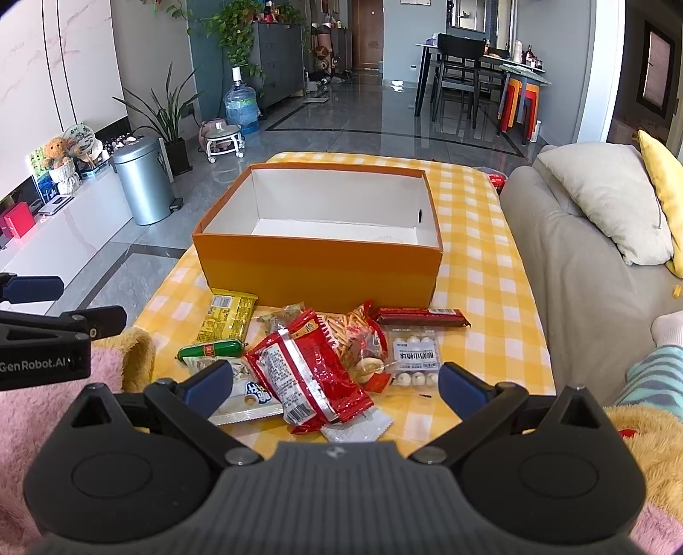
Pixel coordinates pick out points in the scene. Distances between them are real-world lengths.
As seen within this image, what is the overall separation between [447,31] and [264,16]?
111.86 inches

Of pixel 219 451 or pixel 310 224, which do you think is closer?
pixel 219 451

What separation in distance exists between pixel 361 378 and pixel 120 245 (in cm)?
143.4

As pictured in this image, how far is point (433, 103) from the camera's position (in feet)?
8.514

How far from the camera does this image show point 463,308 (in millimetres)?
409

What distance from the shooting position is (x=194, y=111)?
201.2cm

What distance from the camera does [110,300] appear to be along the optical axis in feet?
3.263

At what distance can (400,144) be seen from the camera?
2057 millimetres

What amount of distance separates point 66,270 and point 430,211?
1.490 metres

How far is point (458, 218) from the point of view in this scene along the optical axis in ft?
1.873

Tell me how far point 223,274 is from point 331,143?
1.934m

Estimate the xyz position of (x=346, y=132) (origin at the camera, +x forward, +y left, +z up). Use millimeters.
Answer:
(2219, -72, 1168)

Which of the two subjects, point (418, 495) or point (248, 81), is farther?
point (248, 81)

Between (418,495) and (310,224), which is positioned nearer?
(418,495)

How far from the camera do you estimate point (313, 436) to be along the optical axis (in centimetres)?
29.3

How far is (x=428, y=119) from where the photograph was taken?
101.91 inches

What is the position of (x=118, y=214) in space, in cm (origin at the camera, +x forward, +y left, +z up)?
(132.5, 111.6, 37.4)

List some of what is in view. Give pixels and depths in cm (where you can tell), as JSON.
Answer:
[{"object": "big red bag", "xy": [305, 369], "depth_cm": 29.6}, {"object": "orange box", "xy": [318, 269], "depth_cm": 36.2}, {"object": "dark bar", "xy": [421, 316], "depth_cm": 36.9}, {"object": "yellow packet", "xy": [229, 318], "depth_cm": 38.9}, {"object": "green sausage", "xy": [211, 350]}]
